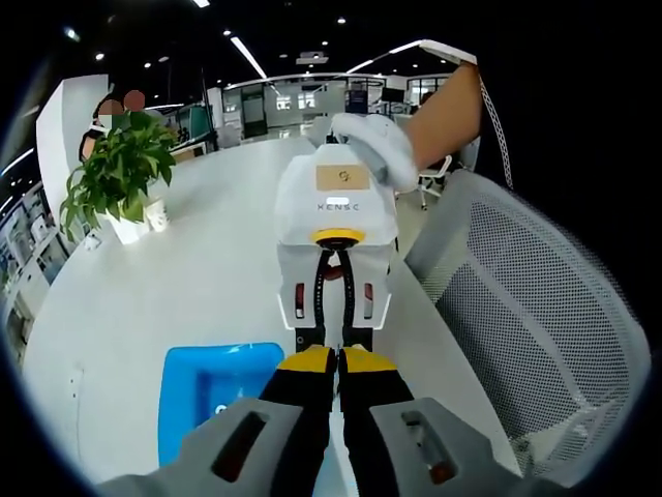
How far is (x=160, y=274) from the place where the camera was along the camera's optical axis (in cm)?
30.6

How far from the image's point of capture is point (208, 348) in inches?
6.21

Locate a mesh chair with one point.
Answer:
(537,312)

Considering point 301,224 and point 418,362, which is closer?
point 301,224

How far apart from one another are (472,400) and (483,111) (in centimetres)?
34.9

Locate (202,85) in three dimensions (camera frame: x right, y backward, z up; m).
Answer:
(-1.003, -1.073, 1.241)

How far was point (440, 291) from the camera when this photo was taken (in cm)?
29.3

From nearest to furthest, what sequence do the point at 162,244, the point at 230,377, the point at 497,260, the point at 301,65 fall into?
the point at 230,377 → the point at 497,260 → the point at 162,244 → the point at 301,65

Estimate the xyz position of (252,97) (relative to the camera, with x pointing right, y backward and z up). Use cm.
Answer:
(-203.2, -423.5, 377.8)

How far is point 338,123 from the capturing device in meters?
0.111

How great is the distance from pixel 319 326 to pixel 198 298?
0.721ft

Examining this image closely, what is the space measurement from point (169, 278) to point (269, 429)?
0.375 metres

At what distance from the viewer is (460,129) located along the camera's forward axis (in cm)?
22.0

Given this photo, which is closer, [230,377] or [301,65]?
[230,377]

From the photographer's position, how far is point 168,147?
1.240 ft

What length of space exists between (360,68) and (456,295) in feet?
19.889

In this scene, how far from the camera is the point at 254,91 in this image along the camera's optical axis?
415.3 centimetres

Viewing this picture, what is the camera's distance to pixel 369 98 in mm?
4563
